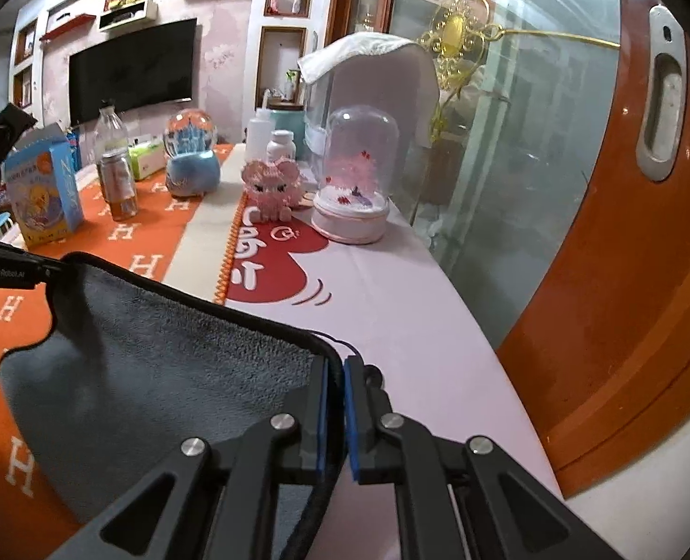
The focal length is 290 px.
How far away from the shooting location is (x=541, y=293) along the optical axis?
23.9 cm

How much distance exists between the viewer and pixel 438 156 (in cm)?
46.2

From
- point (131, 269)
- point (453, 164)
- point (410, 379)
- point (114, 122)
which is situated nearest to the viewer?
point (410, 379)

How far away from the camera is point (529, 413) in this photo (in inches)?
8.69

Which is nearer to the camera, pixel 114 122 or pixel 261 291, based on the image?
pixel 261 291

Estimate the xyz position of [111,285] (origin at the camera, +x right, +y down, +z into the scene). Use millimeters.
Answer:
(-187, 3, 178)

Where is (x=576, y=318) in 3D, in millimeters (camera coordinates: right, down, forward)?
(198, 31, 188)

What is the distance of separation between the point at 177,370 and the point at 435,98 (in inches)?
18.53

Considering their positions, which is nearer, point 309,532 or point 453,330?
point 309,532

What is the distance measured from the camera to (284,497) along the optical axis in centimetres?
11.8

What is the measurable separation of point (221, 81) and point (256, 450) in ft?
7.134

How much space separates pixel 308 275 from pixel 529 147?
0.410 m

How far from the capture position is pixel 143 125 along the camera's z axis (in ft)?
5.000

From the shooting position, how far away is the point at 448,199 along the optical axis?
586mm

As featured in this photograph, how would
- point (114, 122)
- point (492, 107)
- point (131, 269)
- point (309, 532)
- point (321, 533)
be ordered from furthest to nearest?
point (492, 107)
point (114, 122)
point (131, 269)
point (321, 533)
point (309, 532)

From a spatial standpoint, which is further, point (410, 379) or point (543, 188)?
point (543, 188)

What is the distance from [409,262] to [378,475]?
0.323m

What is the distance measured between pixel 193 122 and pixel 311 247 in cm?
30.2

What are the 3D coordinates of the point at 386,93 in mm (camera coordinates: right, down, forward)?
(64, -284, 373)

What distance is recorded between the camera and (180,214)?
389 mm

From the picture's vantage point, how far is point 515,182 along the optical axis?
415 mm

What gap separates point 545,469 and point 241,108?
2192mm

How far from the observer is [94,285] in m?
0.180
